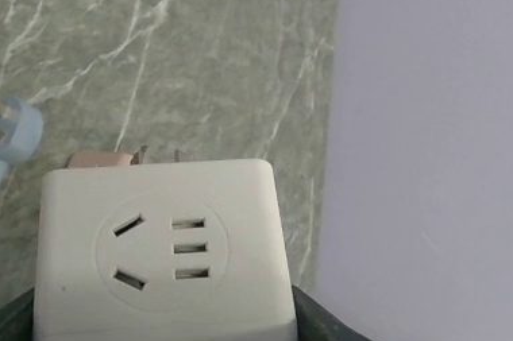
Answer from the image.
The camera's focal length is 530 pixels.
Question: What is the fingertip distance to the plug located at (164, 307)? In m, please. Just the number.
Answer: 0.031

